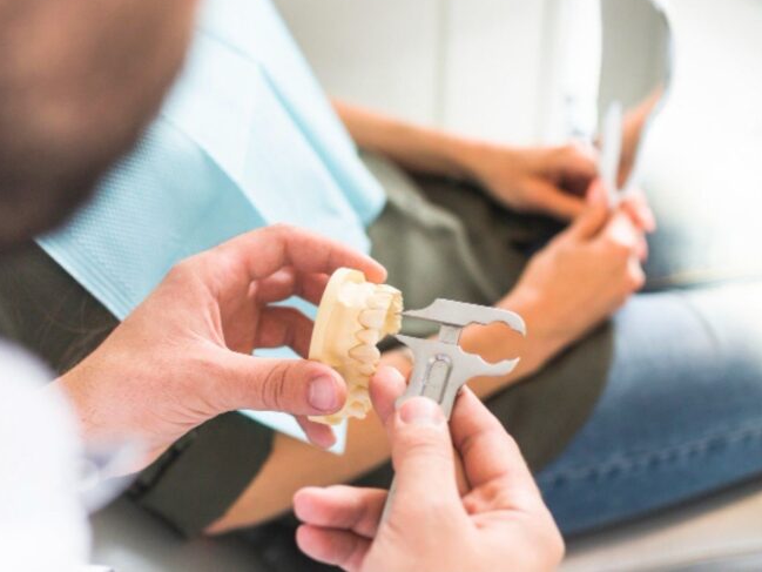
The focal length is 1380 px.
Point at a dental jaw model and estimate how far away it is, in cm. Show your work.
Position in the image: (353, 334)
Opposite edges: (342, 421), (361, 271)
Size in pixels = sqrt((361 - 342)**2 + (421 - 271)**2) = 151 px
Actual size ~ 6.0 cm
Distance = focal length * actual size / size in pixels = 1380 * 6.0 / 151 = 54.8 cm
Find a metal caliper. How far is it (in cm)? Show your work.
Position in the image: (449, 355)
Opposite edges: (381, 518), (479, 307)
Size in pixels = sqrt((479 - 381)**2 + (518 - 307)**2) = 233 px
Actual size ~ 9.5 cm
Distance = focal length * actual size / size in pixels = 1380 * 9.5 / 233 = 56.3 cm
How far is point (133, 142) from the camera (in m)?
0.53
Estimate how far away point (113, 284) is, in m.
0.56
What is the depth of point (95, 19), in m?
0.48
